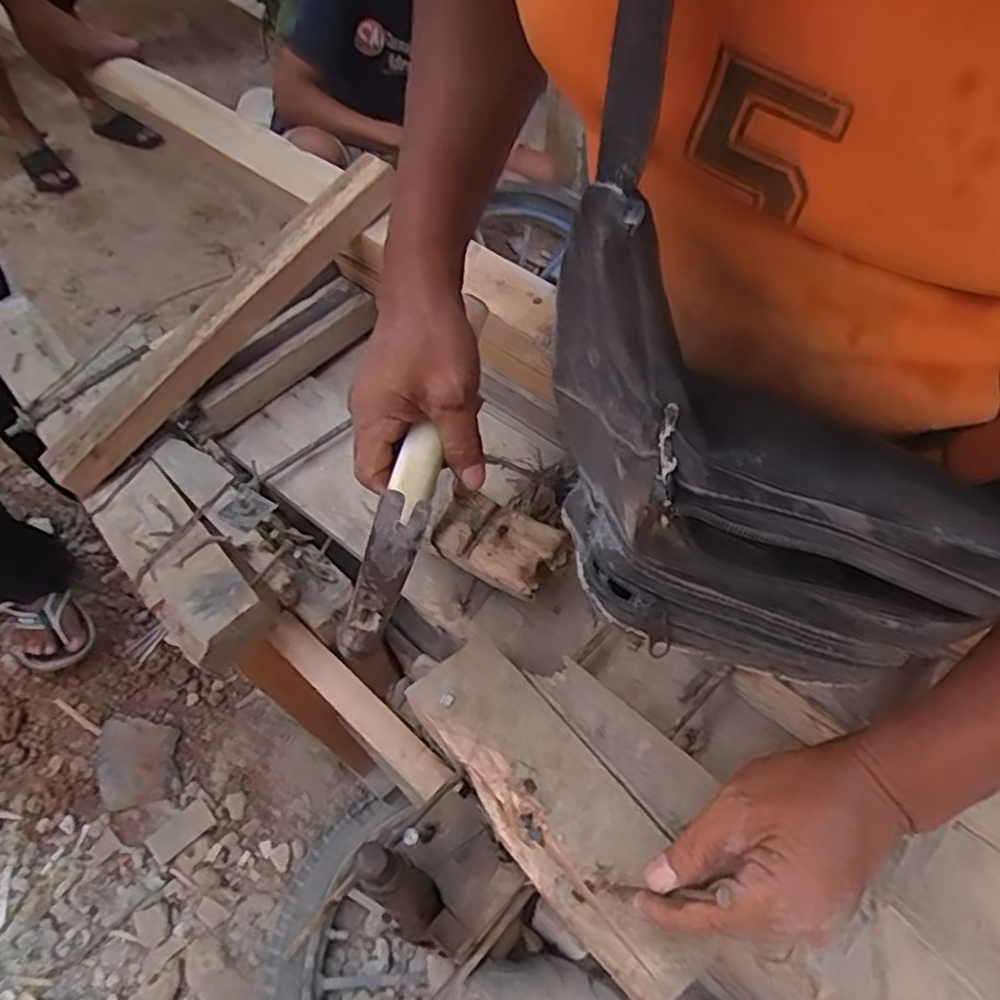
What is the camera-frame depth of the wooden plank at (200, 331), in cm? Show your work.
Edges: (59, 482), (389, 165)
Actual size across the line of sight: about 40.9 cm
Size in pixels = sqrt((389 - 59)^2 + (482 - 165)^2) = 458 px
Focal length: about 700 px
Distance = focal length * actual size / size in pixels = 700 * 40.9 / 458 = 62.5 cm
